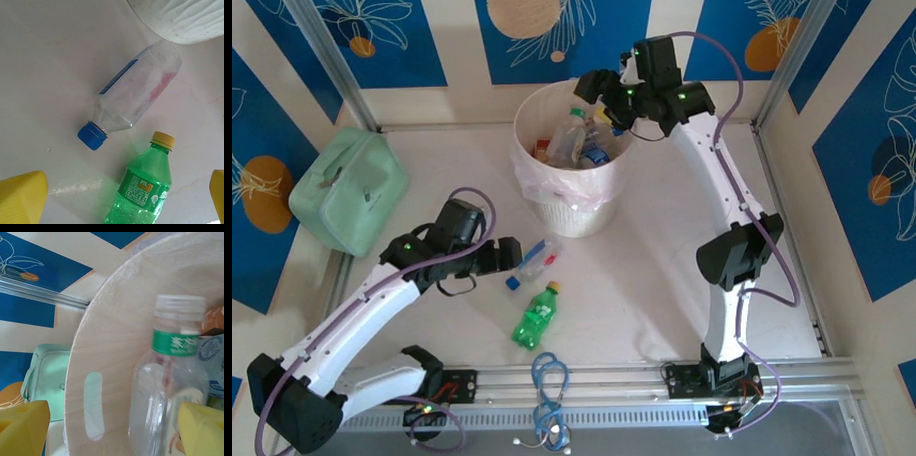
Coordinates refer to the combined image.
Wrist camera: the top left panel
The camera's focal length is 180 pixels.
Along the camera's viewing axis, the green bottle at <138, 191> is 21 centimetres out.
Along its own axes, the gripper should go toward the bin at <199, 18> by 8 centimetres to the right and 8 centimetres up.
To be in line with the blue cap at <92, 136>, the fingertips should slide 4 centimetres to the left.
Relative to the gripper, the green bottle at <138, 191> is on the right.
